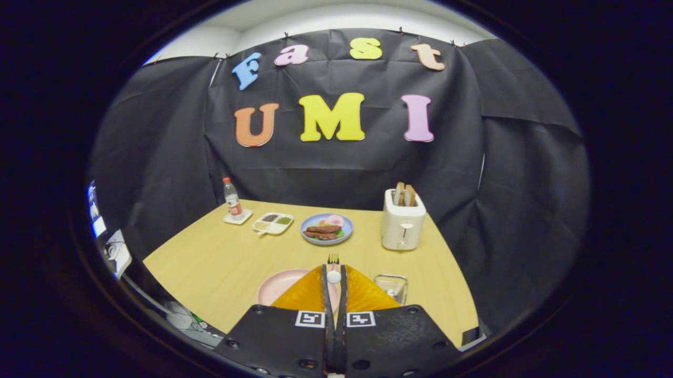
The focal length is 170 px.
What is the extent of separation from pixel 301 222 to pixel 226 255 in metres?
0.356

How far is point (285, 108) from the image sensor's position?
2.601 feet

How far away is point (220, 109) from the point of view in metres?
0.763

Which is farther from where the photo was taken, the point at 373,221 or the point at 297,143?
the point at 297,143

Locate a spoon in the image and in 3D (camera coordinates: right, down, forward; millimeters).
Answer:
(334, 276), at (-6, 77, 122)

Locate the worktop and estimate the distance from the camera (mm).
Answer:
[221, 262], 403 mm

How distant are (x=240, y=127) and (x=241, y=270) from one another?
0.919m

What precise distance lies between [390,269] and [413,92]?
0.931 m

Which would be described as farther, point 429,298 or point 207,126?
point 207,126

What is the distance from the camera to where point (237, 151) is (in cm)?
88.3

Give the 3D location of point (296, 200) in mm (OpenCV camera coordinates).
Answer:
(-260, 49, 972)

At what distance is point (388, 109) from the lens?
737 millimetres

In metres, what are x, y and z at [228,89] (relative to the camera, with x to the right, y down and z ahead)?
(-0.766, -0.815, 0.727)

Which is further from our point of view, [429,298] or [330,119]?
[330,119]

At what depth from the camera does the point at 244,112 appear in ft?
2.624

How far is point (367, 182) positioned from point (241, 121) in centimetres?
88.7

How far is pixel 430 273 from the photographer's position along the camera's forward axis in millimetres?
401

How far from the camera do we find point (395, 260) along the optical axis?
1.583 feet

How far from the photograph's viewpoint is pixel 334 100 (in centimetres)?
75.6
